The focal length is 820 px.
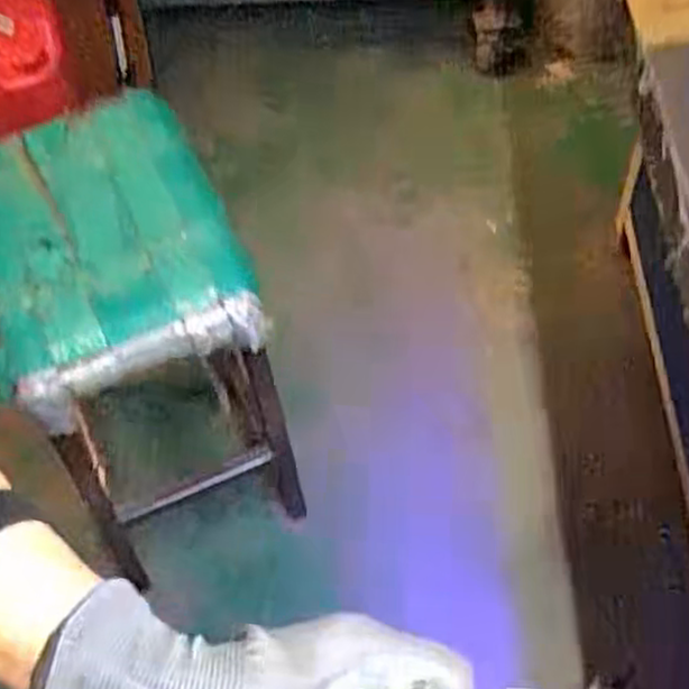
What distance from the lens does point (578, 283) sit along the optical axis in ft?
4.34

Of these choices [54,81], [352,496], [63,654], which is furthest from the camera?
[352,496]

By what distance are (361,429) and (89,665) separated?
122.0 cm

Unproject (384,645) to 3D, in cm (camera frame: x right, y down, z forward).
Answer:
(1.5, 11.3, 30.9)

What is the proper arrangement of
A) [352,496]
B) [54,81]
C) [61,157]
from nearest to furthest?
[61,157]
[54,81]
[352,496]

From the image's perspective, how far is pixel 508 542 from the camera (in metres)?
1.47

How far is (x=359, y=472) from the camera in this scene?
153.0cm

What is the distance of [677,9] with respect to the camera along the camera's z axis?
81.6 cm

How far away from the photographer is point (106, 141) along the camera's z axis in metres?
1.00

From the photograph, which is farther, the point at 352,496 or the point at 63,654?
the point at 352,496

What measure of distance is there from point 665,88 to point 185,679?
68.8cm

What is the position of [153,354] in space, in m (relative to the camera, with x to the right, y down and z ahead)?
(-0.194, 0.010, 0.832)

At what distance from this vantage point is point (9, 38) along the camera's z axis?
1.36m

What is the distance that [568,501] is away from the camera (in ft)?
4.66

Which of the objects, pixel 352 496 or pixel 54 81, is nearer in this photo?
pixel 54 81

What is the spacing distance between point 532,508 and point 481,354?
28.6 centimetres

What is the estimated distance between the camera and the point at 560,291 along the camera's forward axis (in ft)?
4.43

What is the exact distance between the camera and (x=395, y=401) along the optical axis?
1.48 m

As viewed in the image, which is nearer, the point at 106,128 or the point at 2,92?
the point at 106,128

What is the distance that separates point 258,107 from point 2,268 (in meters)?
0.72

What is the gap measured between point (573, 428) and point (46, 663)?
1.20 m

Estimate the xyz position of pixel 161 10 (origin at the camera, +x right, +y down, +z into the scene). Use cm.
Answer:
(-35.9, -65.4, 160.7)

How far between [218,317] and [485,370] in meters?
0.72
